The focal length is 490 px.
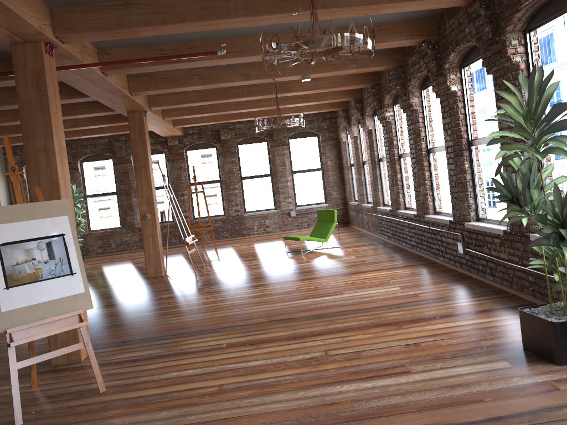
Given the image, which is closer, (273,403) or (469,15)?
(273,403)

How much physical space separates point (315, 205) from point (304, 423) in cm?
1118

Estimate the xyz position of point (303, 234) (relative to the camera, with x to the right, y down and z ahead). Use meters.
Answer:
(0.52, 1.20, 13.09)

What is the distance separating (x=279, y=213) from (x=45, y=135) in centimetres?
975

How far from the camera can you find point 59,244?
402cm

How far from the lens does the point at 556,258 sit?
3.56 meters

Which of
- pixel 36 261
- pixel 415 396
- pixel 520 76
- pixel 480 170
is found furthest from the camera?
pixel 480 170

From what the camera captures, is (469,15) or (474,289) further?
(474,289)

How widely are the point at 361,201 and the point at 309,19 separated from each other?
373 inches

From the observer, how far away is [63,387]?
13.5 ft

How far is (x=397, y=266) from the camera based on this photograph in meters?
7.48

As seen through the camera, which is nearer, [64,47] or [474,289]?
[64,47]

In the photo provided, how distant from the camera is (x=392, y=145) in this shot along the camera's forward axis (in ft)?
30.4

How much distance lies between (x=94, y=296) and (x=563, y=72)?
23.5ft

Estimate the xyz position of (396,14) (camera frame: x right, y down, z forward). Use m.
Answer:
(1.40, -2.18, 6.07)

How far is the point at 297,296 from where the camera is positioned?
20.8ft

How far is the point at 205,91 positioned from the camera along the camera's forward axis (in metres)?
9.10

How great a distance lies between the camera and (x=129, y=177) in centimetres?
1379

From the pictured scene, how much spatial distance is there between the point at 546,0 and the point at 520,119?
174cm

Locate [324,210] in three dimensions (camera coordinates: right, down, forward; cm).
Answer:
(86, 44, 1036)

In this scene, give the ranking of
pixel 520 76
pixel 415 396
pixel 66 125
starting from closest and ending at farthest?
pixel 415 396, pixel 520 76, pixel 66 125

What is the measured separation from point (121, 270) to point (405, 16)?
760 cm

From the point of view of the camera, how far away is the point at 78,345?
154 inches
